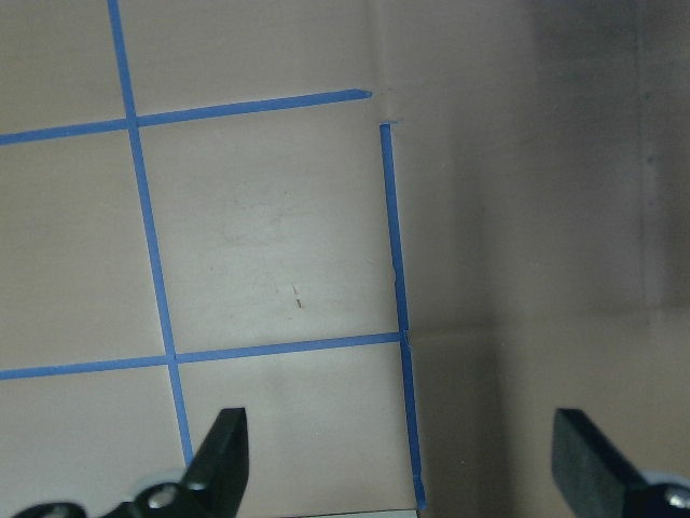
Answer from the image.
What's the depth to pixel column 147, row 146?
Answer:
Its depth is about 19.2 inches.
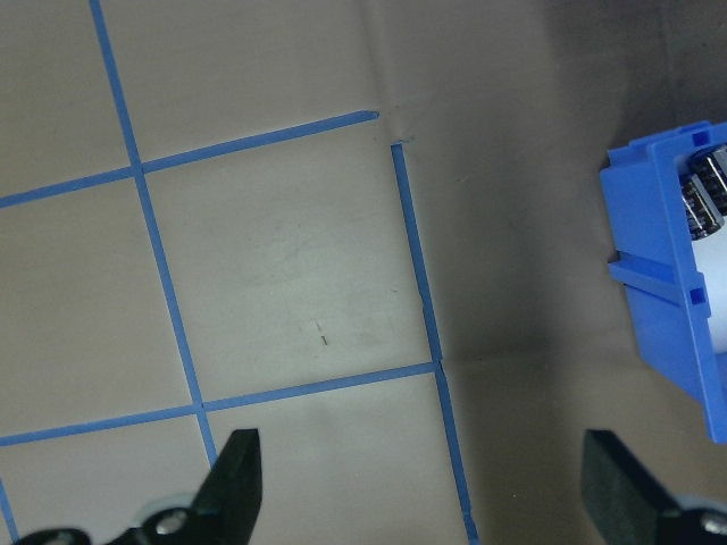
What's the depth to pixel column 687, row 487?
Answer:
Its depth is about 19.4 inches.
